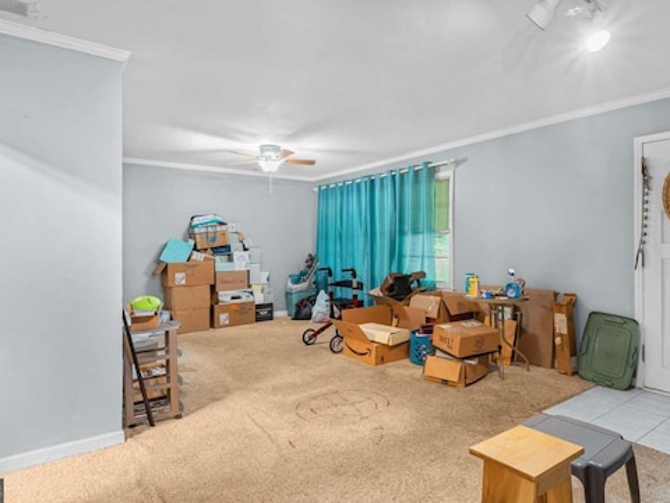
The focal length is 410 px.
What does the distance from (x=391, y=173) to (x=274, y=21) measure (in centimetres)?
357

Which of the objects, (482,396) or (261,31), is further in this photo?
(482,396)

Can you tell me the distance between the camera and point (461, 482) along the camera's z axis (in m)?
2.06

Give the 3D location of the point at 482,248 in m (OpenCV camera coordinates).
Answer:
(1.69, -0.04, 4.59)

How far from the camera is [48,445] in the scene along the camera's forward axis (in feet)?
8.28

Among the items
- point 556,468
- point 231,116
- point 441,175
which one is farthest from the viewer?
point 441,175

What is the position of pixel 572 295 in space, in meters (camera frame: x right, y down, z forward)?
(2.23, 0.41, 3.66)

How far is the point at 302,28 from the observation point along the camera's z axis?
2357mm

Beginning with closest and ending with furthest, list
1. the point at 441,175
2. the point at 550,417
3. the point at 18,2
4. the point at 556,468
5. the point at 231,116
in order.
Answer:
the point at 556,468, the point at 550,417, the point at 18,2, the point at 231,116, the point at 441,175

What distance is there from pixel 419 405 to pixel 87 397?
2.17 meters

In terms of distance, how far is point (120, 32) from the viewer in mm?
2502

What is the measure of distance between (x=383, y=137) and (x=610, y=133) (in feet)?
7.39

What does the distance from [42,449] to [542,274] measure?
4088 millimetres

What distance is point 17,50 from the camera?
247 cm

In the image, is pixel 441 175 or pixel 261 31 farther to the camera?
pixel 441 175

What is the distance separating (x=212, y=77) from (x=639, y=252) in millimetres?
3654

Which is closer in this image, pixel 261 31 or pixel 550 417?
pixel 550 417

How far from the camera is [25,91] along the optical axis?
2.48 m

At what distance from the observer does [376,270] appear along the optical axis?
6.02 metres

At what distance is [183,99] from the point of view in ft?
11.9

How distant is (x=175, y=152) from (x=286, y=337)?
111 inches

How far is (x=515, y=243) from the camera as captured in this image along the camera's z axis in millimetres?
4232

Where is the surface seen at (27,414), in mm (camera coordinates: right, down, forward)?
(-1690, 902, 2486)
